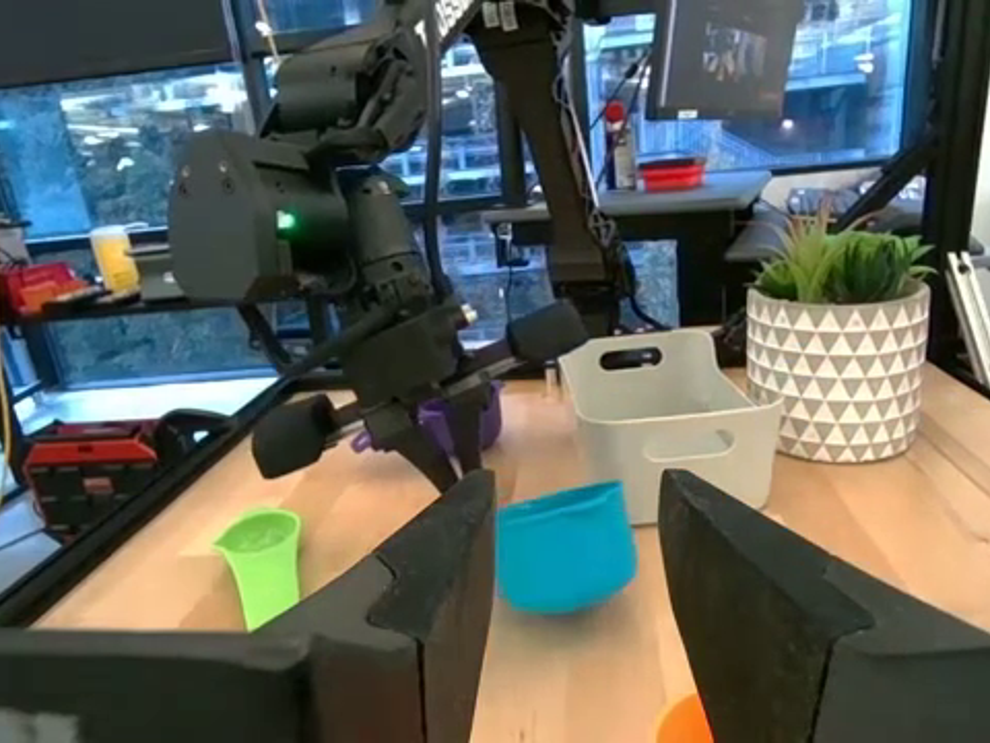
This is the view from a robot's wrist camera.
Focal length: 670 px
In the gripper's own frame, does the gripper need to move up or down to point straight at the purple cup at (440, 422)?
Shift down.
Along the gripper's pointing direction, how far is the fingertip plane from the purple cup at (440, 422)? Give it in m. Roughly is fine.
Still 0.26 meters.
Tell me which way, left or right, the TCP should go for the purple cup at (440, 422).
Confirmed: left.
